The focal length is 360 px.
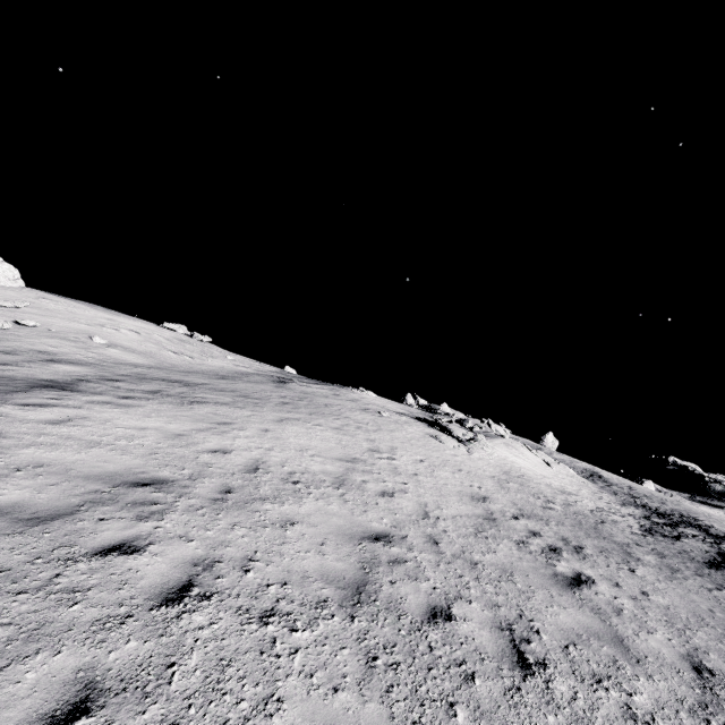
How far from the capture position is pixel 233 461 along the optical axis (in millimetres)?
8211

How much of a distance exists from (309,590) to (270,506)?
2.23 meters

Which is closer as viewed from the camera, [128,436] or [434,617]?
[434,617]

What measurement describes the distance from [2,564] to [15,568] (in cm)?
13

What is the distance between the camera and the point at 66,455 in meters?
6.34

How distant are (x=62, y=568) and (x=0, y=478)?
2.41 m

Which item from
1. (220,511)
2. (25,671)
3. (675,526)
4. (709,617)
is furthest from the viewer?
(675,526)

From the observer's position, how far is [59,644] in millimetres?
3041

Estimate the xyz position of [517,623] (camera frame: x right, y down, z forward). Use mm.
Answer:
(2204, 3723, 5168)

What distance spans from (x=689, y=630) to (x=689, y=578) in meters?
4.08

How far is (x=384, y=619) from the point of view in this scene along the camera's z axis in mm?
4488

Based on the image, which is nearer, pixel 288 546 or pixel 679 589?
pixel 288 546

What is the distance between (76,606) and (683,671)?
7.77 meters

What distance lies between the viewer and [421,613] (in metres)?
4.80

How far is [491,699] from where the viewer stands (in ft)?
12.1

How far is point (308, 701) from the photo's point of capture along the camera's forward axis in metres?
3.15

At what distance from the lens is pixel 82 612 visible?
3398 mm

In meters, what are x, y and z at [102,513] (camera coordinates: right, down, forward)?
(-3.60, 2.09, 5.02)

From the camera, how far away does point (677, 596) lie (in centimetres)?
793

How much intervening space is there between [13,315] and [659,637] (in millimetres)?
23175

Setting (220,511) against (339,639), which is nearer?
(339,639)

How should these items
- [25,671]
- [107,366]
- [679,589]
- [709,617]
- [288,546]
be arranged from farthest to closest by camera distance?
[107,366]
[679,589]
[709,617]
[288,546]
[25,671]

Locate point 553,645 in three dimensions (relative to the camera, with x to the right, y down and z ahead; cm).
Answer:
(258, 382, 490)
